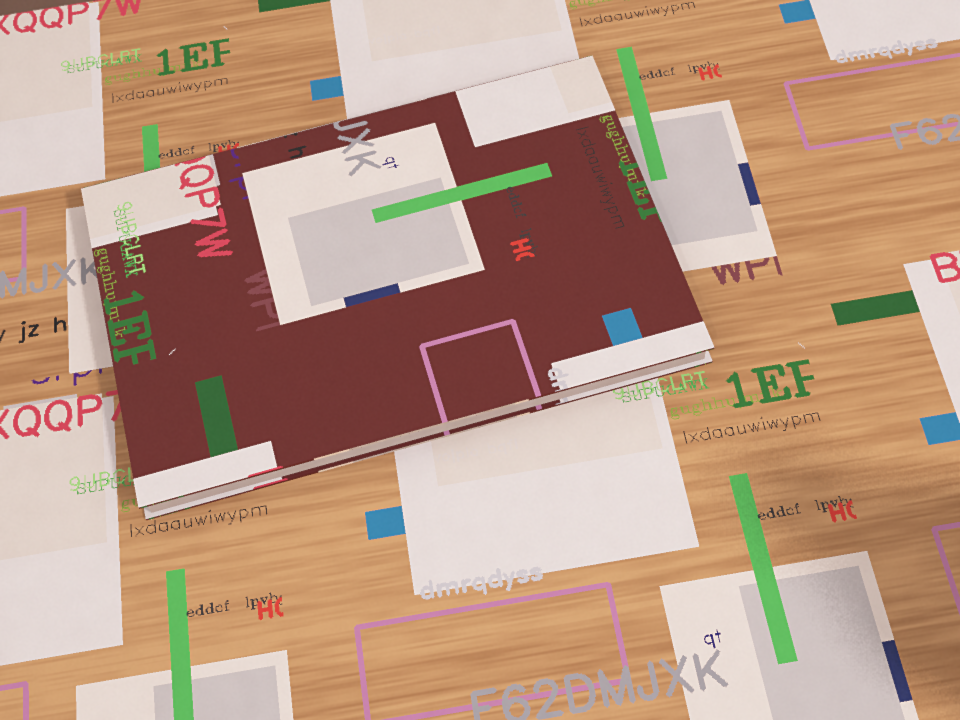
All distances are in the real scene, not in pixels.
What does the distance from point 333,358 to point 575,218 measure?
8.9 cm

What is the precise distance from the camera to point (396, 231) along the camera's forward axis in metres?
0.483

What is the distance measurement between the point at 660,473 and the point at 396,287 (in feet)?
0.330

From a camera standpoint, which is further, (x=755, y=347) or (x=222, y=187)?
(x=222, y=187)

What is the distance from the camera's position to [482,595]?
1.412 ft

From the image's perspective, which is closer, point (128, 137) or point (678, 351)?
point (678, 351)

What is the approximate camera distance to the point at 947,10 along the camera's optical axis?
52.6 centimetres

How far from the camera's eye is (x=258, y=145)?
504 millimetres

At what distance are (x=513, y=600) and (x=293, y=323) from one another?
0.365ft

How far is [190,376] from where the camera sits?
461mm

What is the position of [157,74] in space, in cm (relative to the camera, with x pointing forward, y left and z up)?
(53.4, 11.4, 10.1)

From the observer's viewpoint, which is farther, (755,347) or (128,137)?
(128,137)

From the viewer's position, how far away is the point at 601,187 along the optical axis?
1.596 feet

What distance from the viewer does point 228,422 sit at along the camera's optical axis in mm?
453

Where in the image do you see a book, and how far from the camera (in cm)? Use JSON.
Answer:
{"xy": [383, 285], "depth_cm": 47.3}

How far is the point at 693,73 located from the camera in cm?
51.9

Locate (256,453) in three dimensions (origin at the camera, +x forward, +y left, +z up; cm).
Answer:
(44.7, 6.6, -2.8)
